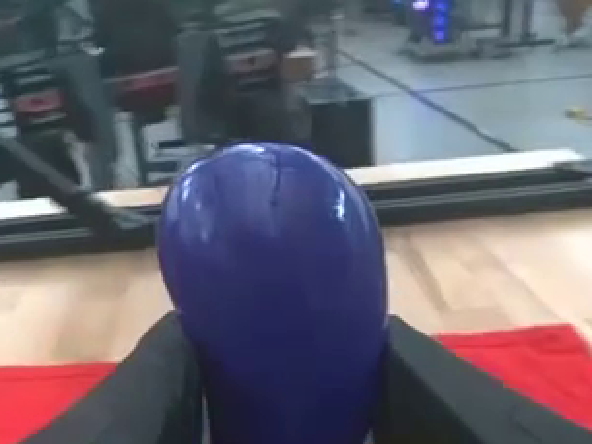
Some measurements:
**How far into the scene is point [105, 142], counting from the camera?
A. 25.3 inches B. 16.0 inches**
B

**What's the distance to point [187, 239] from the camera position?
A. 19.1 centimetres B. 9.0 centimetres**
B

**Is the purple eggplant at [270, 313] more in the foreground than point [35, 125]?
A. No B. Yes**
B

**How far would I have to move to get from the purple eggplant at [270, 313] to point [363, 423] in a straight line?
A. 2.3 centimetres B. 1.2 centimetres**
A

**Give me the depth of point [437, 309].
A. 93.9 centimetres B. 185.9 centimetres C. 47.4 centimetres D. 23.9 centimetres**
C

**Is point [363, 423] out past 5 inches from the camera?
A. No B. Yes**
A

